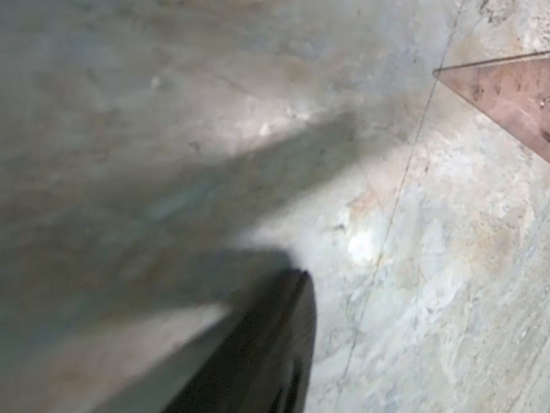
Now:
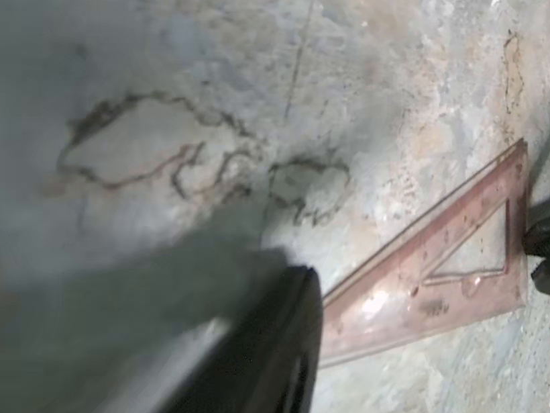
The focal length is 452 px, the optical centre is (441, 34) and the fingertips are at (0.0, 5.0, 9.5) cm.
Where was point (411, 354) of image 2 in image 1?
[520, 179]
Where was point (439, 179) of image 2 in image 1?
out of view
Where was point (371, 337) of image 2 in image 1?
[506, 118]
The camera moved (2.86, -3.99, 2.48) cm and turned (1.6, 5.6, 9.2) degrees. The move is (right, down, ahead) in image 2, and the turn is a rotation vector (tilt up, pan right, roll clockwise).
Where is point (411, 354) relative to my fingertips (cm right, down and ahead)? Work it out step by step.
Match in image 1: (520, 179)
Lens distortion: small
Corrected for the turn = (520, 179) rotated by (-1.6, -5.6, -9.2) degrees = (499, 180)
Shift in y = 180 - 354 = -174 px
Pixels from centre = 180 - 34 = 146 px
Depth = (focal length * move down - pixels from centre * move ahead) / shift = (452 * (-3.99) - 146 * 2.48) / (-174) = (-1803.48 - 362.08) / (-174) = -2165.56 / (-174) = 12.4 cm
Right of the camera ~ -0.8 cm
Down from the camera ~ 8.2 cm
From the fingertips = (right, down, depth) - fingertips = (-0.8, 8.2, 12.4) - (0.0, 5.0, 9.5) = (-0.8, 3.2, 2.9) cm
Between the fingers? no
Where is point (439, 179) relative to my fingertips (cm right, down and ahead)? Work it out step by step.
Match in image 1: out of view, so can't triangulate
Depth by eye ~ 13.5 cm
Right of the camera ~ -0.1 cm
Down from the camera ~ 4.1 cm
From the fingertips = (right, down, depth) - fingertips = (-0.1, 4.1, 13.5) - (0.0, 5.0, 9.5) = (-0.1, -0.9, 4.0) cm
Between the fingers? no
